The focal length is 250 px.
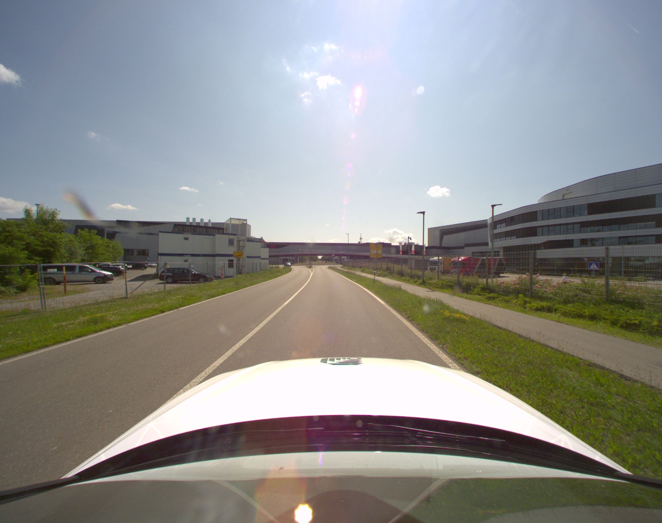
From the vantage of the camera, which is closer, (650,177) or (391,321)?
(391,321)

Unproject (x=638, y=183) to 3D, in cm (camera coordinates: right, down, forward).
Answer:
(6553, -1636, 5207)

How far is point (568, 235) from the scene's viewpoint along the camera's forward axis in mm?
60242

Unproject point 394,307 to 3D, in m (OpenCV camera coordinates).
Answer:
(2.09, 1.49, 8.24)

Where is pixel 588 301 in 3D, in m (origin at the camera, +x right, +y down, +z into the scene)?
(7.70, 1.17, 7.33)

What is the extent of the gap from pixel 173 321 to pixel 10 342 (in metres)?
2.77

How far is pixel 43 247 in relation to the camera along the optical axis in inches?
1034

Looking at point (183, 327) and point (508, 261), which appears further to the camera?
point (508, 261)

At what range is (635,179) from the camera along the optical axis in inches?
2069

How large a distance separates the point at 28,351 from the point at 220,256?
95.4 feet

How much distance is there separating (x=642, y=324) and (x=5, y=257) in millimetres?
35551

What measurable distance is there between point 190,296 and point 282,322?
21.2 ft

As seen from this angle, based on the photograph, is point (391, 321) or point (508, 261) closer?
point (391, 321)

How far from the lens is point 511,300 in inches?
387

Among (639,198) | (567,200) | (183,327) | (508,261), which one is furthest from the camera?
(567,200)

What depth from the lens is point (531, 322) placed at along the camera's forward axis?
21.2 ft

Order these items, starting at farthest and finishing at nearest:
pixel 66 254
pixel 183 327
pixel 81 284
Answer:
pixel 66 254 → pixel 81 284 → pixel 183 327

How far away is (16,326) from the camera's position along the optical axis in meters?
6.56

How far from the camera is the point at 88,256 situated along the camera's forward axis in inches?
1662

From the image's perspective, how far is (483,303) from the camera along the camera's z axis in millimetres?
9696

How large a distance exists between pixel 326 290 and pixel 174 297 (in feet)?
23.1

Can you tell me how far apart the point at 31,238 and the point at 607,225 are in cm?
9487

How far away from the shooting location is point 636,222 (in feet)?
167
